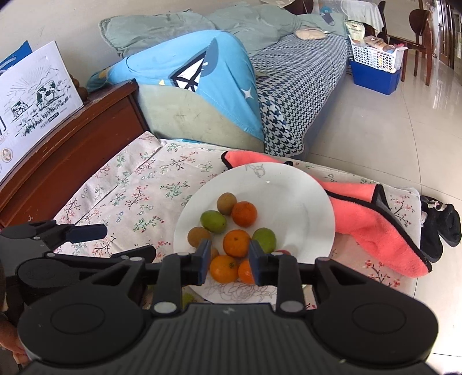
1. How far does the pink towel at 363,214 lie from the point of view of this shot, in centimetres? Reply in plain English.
The pink towel at 363,214 has a depth from the camera of 20.2 centimetres.
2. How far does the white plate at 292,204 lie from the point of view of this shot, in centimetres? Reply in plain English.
The white plate at 292,204 has a depth from the camera of 26.4 centimetres.
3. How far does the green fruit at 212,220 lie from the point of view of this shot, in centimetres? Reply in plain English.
The green fruit at 212,220 has a depth from the camera of 26.2 centimetres.
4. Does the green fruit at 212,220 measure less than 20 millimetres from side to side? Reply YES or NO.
NO.
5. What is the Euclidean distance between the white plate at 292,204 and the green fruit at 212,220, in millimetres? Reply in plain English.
A straight line from the white plate at 292,204 to the green fruit at 212,220 would be 103 millimetres long.
